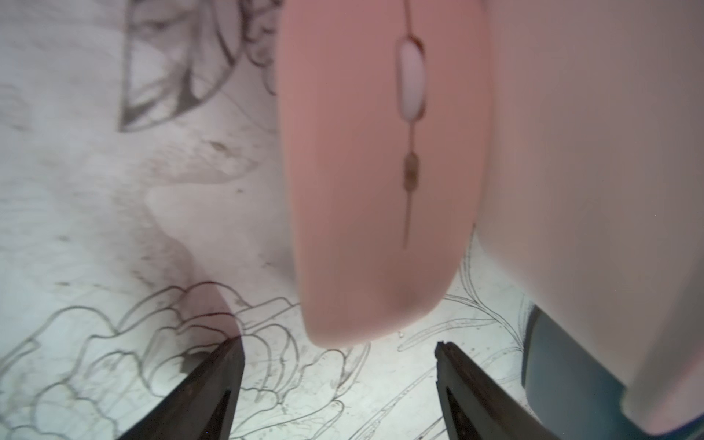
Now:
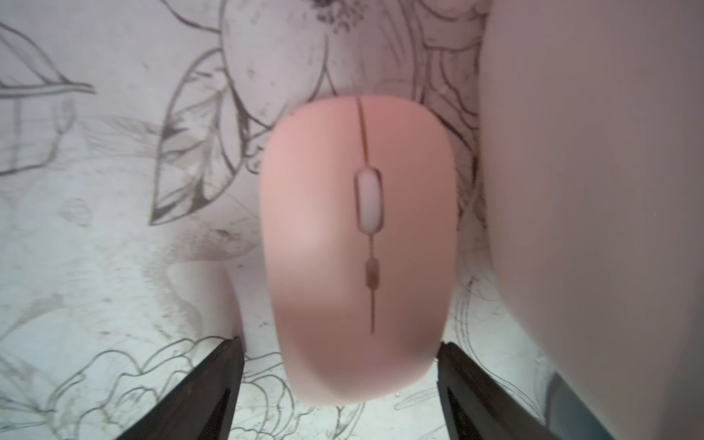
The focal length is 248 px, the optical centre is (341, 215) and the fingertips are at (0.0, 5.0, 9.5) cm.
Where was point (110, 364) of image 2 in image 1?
[74, 324]
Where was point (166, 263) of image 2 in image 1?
[144, 186]
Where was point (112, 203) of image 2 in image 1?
[62, 95]
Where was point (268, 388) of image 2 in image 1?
[271, 340]
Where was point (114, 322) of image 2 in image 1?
[76, 269]
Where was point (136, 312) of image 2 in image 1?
[106, 254]
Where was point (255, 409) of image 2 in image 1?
[256, 364]
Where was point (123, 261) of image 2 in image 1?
[83, 183]
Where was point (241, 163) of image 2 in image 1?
[241, 50]
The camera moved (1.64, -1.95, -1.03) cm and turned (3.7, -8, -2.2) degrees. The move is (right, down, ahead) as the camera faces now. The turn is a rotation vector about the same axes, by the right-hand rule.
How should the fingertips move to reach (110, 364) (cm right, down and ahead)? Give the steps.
Same point in image 1: (74, 324)
Lens distortion: small, but non-square pixels can throw off triangulation
Depth ~ 9.3 cm
Right of the camera ~ -8.7 cm
Down from the camera ~ 5.3 cm
From the fingertips = (right, down, depth) - fingertips = (-8.7, 5.3, 9.3) - (0.0, 5.0, 9.5) = (-8.7, 0.3, -0.2) cm
Between the fingers? no
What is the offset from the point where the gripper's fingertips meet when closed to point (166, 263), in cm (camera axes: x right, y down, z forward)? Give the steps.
Same point in image 1: (144, 186)
Lens distortion: small
Without the rotation = (144, 186) rotated by (-3.7, 8, 2.2) degrees = (197, 198)
Disparity in y = 198 - 263 = -65 px
Pixels from centre = 198 - 215 = -17 px
Depth = (focal length * move down - pixels from centre * move ahead) / disparity = (248 * (-1.95) - (-17) * (-1.03)) / (-65) = (-483.6 - 17.51) / (-65) = -501.11 / (-65) = 7.7 cm
Right of the camera = (x - centre x) * depth / focal length = (166 - 341) * 7.7 / 248 = -5.4 cm
Down from the camera = (y - centre y) * depth / focal length = (263 - 215) * 7.7 / 248 = 1.5 cm
From the fingertips = (right, down, depth) - fingertips = (-5.4, 1.5, 7.7) - (0.0, 5.0, 9.5) = (-5.4, -3.5, -1.8) cm
Between the fingers? no
